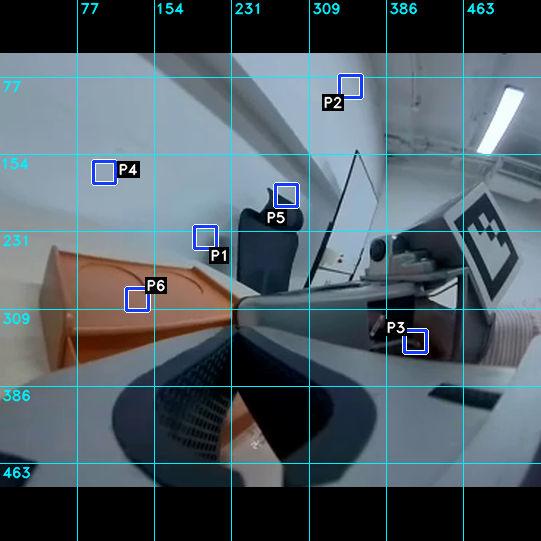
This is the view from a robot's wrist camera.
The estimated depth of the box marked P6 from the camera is 9 inches.
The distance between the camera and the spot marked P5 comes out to 58 inches.
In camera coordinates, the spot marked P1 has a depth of 41 inches.
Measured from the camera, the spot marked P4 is 21 inches away.
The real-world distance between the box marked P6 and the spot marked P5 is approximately 55 inches.
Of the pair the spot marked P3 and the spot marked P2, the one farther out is the spot marked P2.
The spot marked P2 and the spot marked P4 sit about 74 inches from each other.
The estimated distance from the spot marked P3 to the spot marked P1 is 41 inches.
